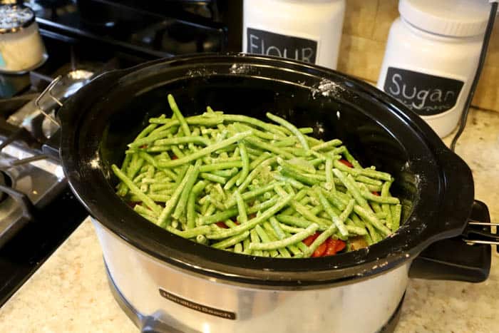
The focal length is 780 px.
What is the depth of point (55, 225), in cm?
77.3
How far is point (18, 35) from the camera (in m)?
0.933
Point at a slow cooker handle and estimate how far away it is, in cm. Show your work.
Location: (456, 255)
Endpoints: (410, 277), (490, 230)
Apparent span = √((490 − 410)² + (277 − 230)²) = 93 px
Actual span ≈ 7.7 cm
Depth = focal length × actual span ÷ apparent span = 780 × 7.7 ÷ 93 = 64.6 cm
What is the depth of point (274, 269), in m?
0.569
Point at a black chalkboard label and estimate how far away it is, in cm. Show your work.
Location: (423, 90)
Endpoints: (385, 82), (458, 98)
Apparent span = √((458 − 385)² + (98 − 82)²) = 75 px
Actual span ≈ 8.1 cm
Depth = focal length × actual span ÷ apparent span = 780 × 8.1 ÷ 75 = 84.2 cm
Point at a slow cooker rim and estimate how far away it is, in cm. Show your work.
Location: (257, 274)
Endpoints: (66, 172), (454, 234)
Apparent span = √((454 − 66)² + (234 − 172)²) = 393 px
Actual span ≈ 29.2 cm
Depth = focal length × actual span ÷ apparent span = 780 × 29.2 ÷ 393 = 58.0 cm
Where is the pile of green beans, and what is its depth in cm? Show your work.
Location: (253, 185)
Endpoints: (112, 165), (400, 208)
Apparent span = √((400 − 112)² + (208 − 165)²) = 291 px
Actual span ≈ 26.3 cm
Depth = focal length × actual span ÷ apparent span = 780 × 26.3 ÷ 291 = 70.5 cm
